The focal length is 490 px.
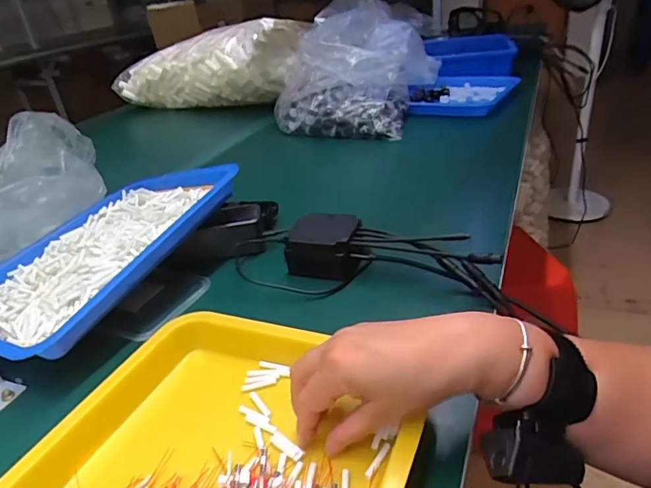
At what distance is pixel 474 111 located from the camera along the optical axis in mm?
1049

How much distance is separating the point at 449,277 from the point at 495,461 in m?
0.233

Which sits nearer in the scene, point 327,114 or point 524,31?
point 327,114

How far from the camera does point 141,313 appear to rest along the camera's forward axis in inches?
21.40

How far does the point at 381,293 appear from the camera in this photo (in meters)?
0.531

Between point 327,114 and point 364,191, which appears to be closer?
point 327,114

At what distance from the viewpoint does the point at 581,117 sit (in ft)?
5.451

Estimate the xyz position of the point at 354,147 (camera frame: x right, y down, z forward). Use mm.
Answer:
(61, -206, 1041)

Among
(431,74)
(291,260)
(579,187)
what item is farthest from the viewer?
(579,187)

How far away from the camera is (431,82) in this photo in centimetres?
114.6

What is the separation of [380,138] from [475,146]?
0.913 ft

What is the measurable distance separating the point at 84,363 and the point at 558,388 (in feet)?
1.409

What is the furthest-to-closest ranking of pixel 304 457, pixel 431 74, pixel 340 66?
pixel 431 74 → pixel 340 66 → pixel 304 457

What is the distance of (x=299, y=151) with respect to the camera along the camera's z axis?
112.9 cm

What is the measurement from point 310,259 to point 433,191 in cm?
75.9

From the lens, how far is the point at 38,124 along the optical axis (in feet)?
2.336

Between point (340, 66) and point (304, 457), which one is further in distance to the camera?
point (340, 66)

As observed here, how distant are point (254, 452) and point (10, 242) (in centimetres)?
49.2

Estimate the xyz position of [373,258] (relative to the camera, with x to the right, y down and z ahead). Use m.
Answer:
(0.054, 0.016, 0.551)

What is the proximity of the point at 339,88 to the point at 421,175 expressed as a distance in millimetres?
298

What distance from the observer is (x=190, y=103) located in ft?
4.547

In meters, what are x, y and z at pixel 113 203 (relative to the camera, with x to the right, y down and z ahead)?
(-0.312, -0.060, 0.718)

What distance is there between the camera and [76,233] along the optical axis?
0.653 meters
